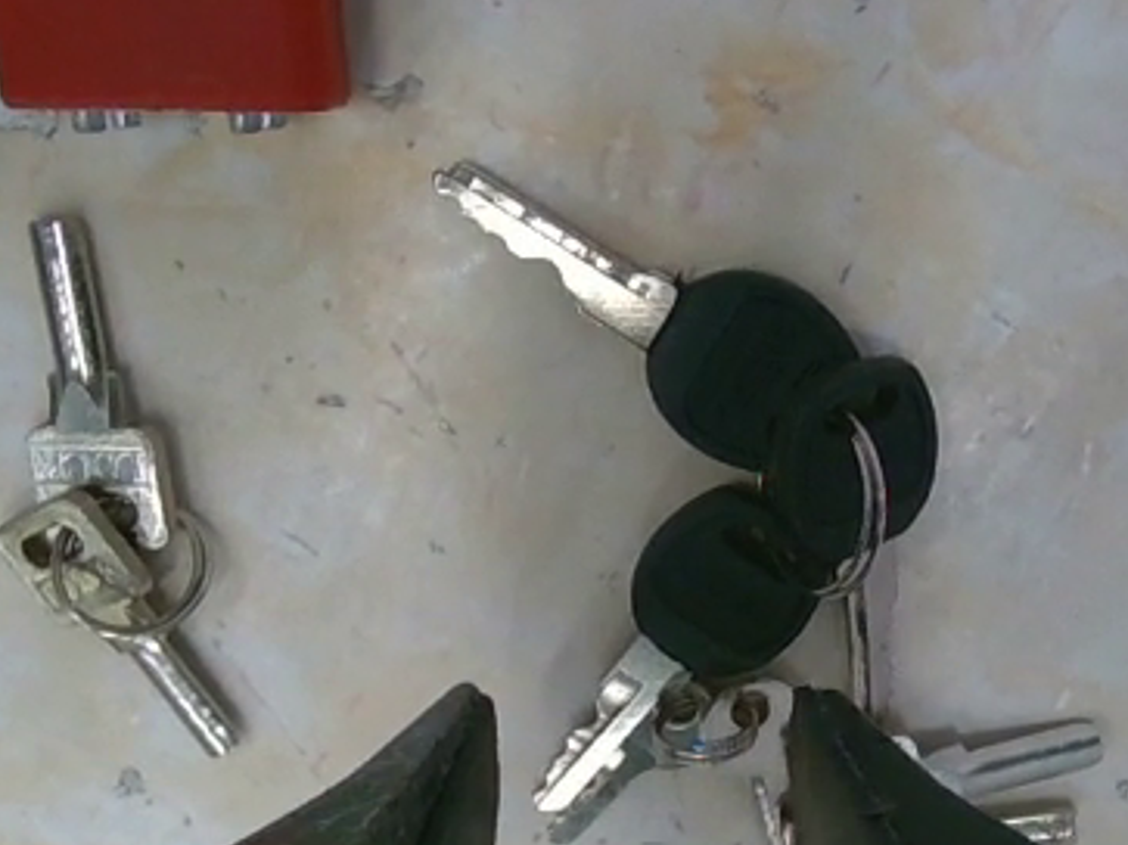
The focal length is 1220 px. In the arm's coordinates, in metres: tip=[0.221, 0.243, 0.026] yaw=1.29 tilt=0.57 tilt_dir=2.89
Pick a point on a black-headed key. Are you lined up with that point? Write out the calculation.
Black-headed key: pixel (719, 601)
Spot straight below the gripper: (653, 669)
Gap right in the picture ≈ 0.008 m
Gap up in the picture ≈ 0.012 m
Picture right, in the arm's axes = (cos(yaw), sin(yaw)) = (cos(1.29), sin(1.29)) = (0.277, 0.961)
Picture up, in the arm's axes = (-sin(yaw), cos(yaw)) = (-0.961, 0.277)
Move = gap right × picture right + gap up × picture up = 0.008 × (0.277, 0.961) + 0.012 × (-0.961, 0.277) = (-0.009, 0.011) m
Goal = tip + move = (0.221, 0.243) + (-0.009, 0.011) = (0.212, 0.254) m
Length of the move = √((-0.009)² + 0.011²) = 0.014 m
Lined up (within 0.02 m)? 0.014 < 0.02, so yes
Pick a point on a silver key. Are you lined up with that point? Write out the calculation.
Silver key: pixel (613, 290)
Spot straight below the gripper: (653, 669)
Gap right in the picture ≈ -0.005 m
Gap up in the picture ≈ 0.051 m
Picture right, in the arm's axes = (cos(yaw), sin(yaw)) = (cos(1.29), sin(1.29)) = (0.277, 0.961)
Picture up, in the arm's axes = (-sin(yaw), cos(yaw)) = (-0.961, 0.277)
Move = gap right × picture right + gap up × picture up = -0.005 × (0.277, 0.961) + 0.051 × (-0.961, 0.277) = (-0.050, 0.009) m
Goal = tip + move = (0.221, 0.243) + (-0.050, 0.009) = (0.171, 0.252) m
Length of the move = √((-0.050)² + 0.009²) = 0.051 m
Lined up (within 0.02 m)? 0.051 ≥ 0.02, so no
